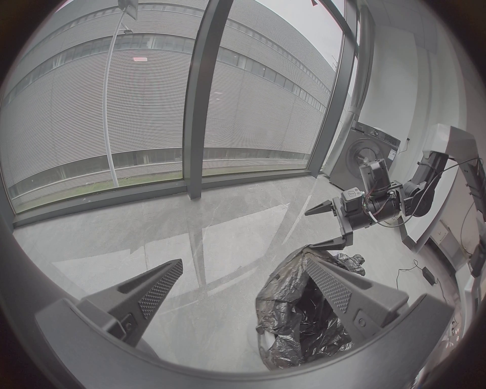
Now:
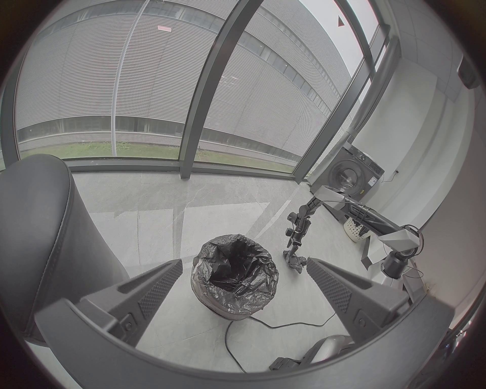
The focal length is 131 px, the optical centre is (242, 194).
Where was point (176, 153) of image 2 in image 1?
[179, 175]
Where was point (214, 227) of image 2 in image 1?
[247, 250]
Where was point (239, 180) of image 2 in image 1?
[257, 187]
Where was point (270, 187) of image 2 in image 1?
[291, 188]
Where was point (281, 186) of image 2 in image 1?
[301, 183]
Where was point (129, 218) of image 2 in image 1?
[135, 263]
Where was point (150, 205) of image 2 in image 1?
[159, 239]
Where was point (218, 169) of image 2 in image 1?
[230, 179]
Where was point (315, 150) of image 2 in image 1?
[325, 137]
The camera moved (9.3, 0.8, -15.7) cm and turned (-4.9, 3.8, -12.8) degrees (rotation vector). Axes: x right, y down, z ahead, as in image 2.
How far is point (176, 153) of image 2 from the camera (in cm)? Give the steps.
Same point in image 1: (179, 175)
Lens distortion: too large to triangulate
Estimated depth ≈ 85.9 cm
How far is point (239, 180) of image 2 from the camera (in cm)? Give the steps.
Same point in image 1: (257, 187)
Lens distortion: small
Corrected for the turn = (257, 187) rotated by (4.9, -3.8, 12.8) degrees = (251, 178)
Disparity in x = 251 − 239 = 12 px
Pixels from centre = 251 − 242 = 9 px
Depth = (focal length × move right − pixels from centre × move ahead) / disparity = (131 × 9.3 − 9 × (-15.7)) / 12 = (1218.3 − (-141.3)) / 12 = 1359.6 / 12 = 113.3 cm
